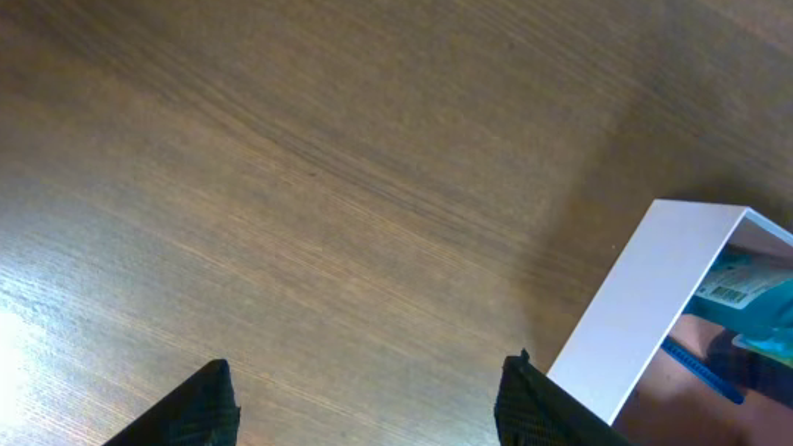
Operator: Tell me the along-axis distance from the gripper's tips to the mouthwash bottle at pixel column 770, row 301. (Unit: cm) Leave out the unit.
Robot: 18.0
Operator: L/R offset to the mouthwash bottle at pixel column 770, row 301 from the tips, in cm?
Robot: right: 25.8
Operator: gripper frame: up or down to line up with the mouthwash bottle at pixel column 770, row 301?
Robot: down
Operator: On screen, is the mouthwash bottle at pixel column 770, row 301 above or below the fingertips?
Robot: above
